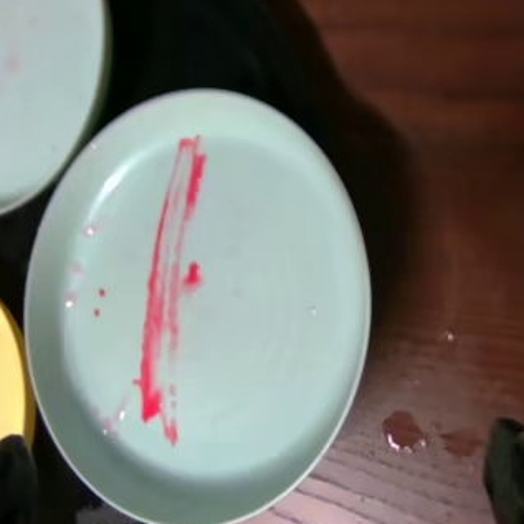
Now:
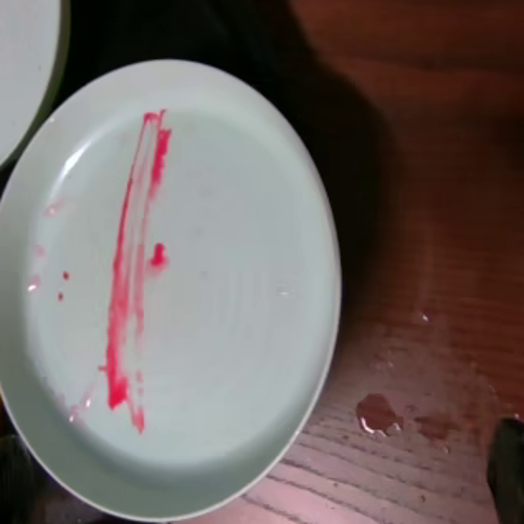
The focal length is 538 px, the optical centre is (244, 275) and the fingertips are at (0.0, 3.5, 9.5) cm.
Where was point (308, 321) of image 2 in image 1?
[338, 340]
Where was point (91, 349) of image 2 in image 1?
[126, 363]
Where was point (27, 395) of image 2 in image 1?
[63, 409]
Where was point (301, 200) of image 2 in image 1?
[332, 225]
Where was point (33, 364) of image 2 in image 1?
[70, 377]
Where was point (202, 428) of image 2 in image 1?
[233, 442]
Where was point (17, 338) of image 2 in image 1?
[55, 352]
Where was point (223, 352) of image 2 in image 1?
[255, 368]
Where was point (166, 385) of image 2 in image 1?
[199, 399]
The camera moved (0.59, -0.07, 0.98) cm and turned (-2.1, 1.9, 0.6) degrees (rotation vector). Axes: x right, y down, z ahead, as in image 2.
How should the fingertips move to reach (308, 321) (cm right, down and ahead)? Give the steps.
In image 1: (338, 340)
Lens distortion: small
Without the rotation = (338, 340) rotated by (2.1, -1.9, -0.6) degrees = (320, 319)
Shift in x = 320 - 308 = 12 px
Pixels from centre = 320 - 244 = 76 px
Depth = (focal length · move right - pixels from centre · move ahead) / shift = (538 · 0.59 - 76 · 0.98) / 12 = (317.42 - 74.48) / 12 = 242.94 / 12 = 20.2 cm
Right of the camera = (x - centre x) · depth / focal length = (308 - 244) · 20.2 / 538 = 2.4 cm
Down from the camera = (y - centre y) · depth / focal length = (321 - 275) · 20.2 / 538 = 1.7 cm
From the fingertips = (right, down, depth) - fingertips = (2.4, 1.7, 20.2) - (0.0, 3.5, 9.5) = (2.4, -1.8, 10.7) cm
If I closed now, would that point be between the fingertips? no
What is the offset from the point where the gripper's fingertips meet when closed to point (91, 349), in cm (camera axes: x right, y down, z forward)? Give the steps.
In image 1: (126, 363)
Lens distortion: small
Without the rotation = (126, 363) rotated by (2.1, -1.9, -0.6) degrees = (109, 345)
Shift in x = 109 - 91 = 18 px
Pixels from centre = 109 - 244 = -135 px
Depth = (focal length · move right - pixels from centre · move ahead) / shift = (538 · 0.59 - (-135) · 0.98) / 18 = (317.42 - (-132.3)) / 18 = 449.72 / 18 = 25.0 cm
Right of the camera = (x - centre x) · depth / focal length = (91 - 244) · 25.0 / 538 = -7.1 cm
Down from the camera = (y - centre y) · depth / focal length = (349 - 275) · 25.0 / 538 = 3.4 cm
From the fingertips = (right, down, depth) - fingertips = (-7.1, 3.4, 25.0) - (0.0, 3.5, 9.5) = (-7.1, -0.1, 15.5) cm
If I closed now, would that point be between the fingertips? no
